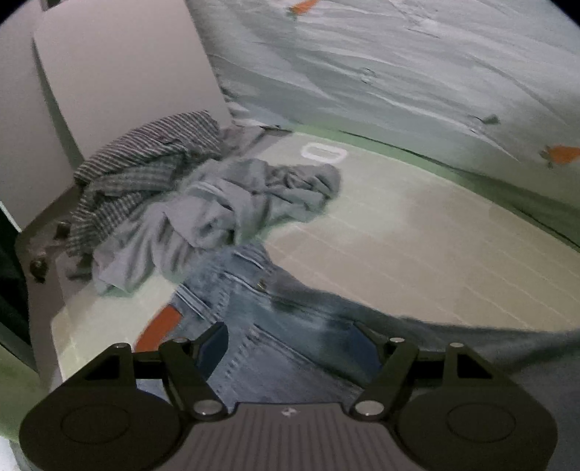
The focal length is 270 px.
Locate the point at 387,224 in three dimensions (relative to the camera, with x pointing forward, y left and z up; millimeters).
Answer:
(367, -136, 16)

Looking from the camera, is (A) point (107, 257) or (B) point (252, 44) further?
(B) point (252, 44)

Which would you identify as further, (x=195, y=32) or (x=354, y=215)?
(x=195, y=32)

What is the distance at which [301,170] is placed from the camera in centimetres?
42.8

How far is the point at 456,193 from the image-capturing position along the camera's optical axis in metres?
0.392

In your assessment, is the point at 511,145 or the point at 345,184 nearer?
the point at 511,145

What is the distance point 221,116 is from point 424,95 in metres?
0.496

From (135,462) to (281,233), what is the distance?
0.356m

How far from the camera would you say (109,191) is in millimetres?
383

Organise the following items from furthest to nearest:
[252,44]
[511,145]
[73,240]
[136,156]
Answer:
[252,44] > [136,156] > [73,240] > [511,145]

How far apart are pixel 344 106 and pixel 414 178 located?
18.9cm

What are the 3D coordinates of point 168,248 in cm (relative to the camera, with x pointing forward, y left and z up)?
(35.9, 17.1, -1.7)

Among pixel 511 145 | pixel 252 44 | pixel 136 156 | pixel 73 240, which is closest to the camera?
pixel 511 145

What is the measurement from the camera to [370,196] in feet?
1.359

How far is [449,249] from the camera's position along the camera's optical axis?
1.054ft

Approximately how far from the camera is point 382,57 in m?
0.354

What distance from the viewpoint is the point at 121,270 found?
34.2 cm

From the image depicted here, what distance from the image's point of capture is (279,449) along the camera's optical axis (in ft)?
0.137

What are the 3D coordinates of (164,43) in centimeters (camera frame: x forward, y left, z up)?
(48.1, 29.3, 46.3)

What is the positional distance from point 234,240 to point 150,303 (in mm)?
147

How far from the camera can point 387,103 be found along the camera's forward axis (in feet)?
1.340

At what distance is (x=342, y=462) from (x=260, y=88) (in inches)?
26.03

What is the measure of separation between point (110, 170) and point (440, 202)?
54.7 cm
